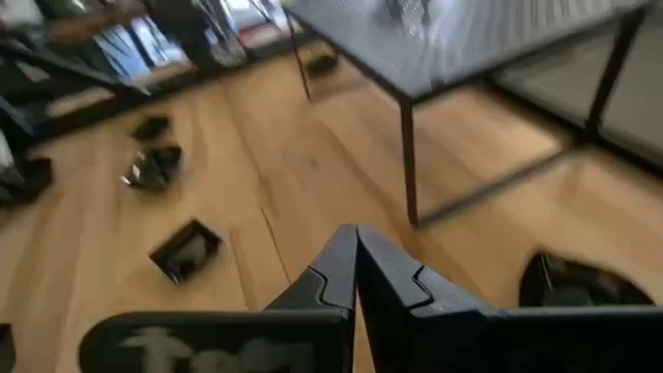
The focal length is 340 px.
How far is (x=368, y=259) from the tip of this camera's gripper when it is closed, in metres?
0.026

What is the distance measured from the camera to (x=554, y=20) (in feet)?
0.869

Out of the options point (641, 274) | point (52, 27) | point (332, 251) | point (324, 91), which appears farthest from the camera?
point (52, 27)

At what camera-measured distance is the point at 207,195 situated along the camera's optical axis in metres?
0.434

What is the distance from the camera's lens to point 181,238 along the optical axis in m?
0.374

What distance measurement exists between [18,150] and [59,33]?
3.449 ft

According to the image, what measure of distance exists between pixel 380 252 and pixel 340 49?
0.275 metres

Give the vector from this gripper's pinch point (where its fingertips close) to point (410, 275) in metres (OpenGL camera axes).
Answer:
(0.006, 0.000, 0.039)

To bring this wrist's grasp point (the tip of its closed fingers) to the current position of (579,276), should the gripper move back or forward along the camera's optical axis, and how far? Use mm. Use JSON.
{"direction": "forward", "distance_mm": 137}

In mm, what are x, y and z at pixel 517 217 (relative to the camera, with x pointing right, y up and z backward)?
(179, -31, -320)

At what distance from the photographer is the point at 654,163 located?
0.324m

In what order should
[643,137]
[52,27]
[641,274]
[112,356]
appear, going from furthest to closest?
[52,27]
[643,137]
[641,274]
[112,356]

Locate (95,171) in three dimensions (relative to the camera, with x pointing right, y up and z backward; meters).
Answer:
(-0.371, 0.021, -0.531)

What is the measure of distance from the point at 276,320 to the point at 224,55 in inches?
29.91

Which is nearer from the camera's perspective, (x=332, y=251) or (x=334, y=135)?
(x=332, y=251)

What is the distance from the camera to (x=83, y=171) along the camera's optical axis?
538mm

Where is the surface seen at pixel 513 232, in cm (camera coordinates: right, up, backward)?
(17.0, -4.4, -31.0)

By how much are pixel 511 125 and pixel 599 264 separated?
0.645ft

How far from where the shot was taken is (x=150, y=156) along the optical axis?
484 millimetres

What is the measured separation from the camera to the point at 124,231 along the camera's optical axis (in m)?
0.416

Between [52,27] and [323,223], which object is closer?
[323,223]

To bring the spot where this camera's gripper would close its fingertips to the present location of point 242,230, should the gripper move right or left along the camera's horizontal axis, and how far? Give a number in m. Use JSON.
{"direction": "left", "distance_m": 0.108}

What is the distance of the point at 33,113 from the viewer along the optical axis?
2.214ft

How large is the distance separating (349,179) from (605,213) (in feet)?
0.822

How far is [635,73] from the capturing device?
1.393ft

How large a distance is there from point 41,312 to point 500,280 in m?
0.456
